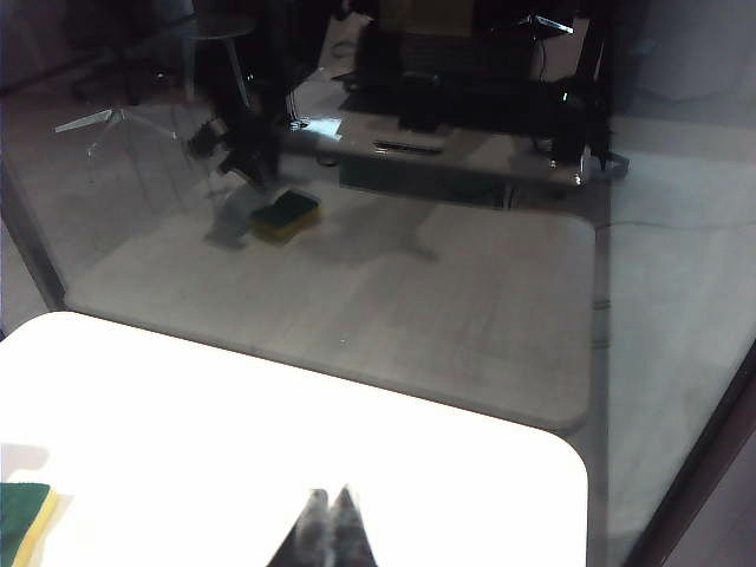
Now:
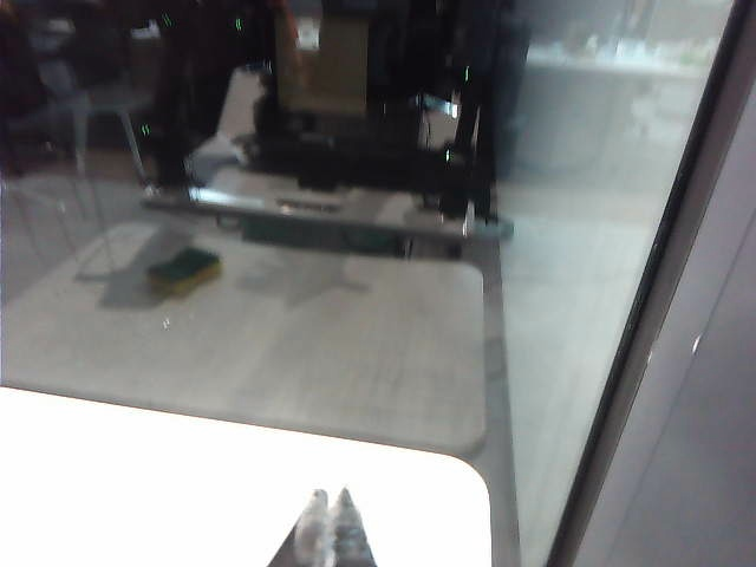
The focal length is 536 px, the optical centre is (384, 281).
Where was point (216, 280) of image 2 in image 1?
[315, 227]
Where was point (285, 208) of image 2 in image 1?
[384, 150]
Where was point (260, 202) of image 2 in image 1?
[359, 144]
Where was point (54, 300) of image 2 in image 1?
[167, 240]
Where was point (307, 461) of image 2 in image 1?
[394, 419]
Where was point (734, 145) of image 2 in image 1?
out of view
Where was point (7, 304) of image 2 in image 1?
[126, 242]
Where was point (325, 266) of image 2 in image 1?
[421, 214]
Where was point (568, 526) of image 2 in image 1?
[666, 511]
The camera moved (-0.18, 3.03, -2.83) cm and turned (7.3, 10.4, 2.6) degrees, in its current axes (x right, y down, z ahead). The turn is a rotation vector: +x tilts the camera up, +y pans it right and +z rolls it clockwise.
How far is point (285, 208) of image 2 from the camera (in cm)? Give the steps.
Same point in image 1: (384, 150)
Lens distortion: small
Corrected for the turn = (384, 150) rotated by (-7.3, -10.4, -2.6) degrees = (282, 221)
Parallax in y = 221 − 208 = 13 px
Pixels from centre = 221 − 281 = -60 px
Depth = (focal length × move down − pixels from centre × move ahead) / parallax = (536 × 3.03 − (-60) × (-2.83)) / 13 = (1624.08 − 169.8) / 13 = 1454.28 / 13 = 111.9 cm
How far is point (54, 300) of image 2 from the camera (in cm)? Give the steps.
Same point in image 1: (167, 240)
Lens distortion: small
Corrected for the turn = (167, 240) rotated by (-7.3, -10.4, -2.6) degrees = (43, 321)
Parallax in y = 321 − 300 = 21 px
Pixels from centre = 321 − 281 = 40 px
Depth = (focal length × move down − pixels from centre × move ahead) / parallax = (536 × 3.03 − 40 × (-2.83)) / 21 = (1624.08 − (-113.2)) / 21 = 1737.28 / 21 = 82.7 cm
